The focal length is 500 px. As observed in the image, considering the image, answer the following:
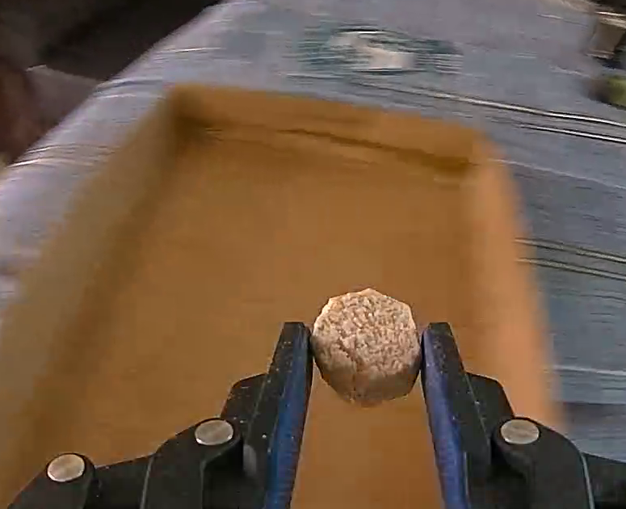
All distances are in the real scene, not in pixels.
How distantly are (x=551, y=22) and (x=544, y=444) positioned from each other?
0.641 meters

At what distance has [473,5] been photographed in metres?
0.548

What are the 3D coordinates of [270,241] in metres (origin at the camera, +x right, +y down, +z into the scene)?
(-0.022, -0.007, 0.258)

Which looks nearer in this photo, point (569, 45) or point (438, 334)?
point (438, 334)

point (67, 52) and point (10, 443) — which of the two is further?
point (67, 52)

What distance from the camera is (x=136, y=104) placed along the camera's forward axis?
1.063 ft

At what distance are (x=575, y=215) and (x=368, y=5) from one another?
0.347m

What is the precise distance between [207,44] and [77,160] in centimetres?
17.3

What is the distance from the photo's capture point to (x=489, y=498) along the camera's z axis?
0.067m

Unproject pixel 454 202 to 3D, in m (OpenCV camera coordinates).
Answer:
(0.085, -0.031, 0.292)

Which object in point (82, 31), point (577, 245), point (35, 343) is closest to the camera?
point (35, 343)

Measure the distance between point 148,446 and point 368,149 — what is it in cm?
21.6

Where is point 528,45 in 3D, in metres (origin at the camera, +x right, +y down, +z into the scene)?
(0.237, -0.230, 0.479)

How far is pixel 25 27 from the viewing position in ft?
3.342

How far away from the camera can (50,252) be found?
198mm

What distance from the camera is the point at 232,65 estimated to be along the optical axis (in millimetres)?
374

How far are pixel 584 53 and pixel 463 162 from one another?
1.118 feet

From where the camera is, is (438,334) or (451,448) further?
(438,334)

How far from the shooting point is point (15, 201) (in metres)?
0.254

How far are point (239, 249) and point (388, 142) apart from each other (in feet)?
0.391

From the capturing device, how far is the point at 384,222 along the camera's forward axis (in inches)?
10.79

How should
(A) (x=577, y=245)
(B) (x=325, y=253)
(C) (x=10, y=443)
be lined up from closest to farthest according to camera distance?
(C) (x=10, y=443)
(B) (x=325, y=253)
(A) (x=577, y=245)

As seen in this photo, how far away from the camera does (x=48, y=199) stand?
0.841 feet
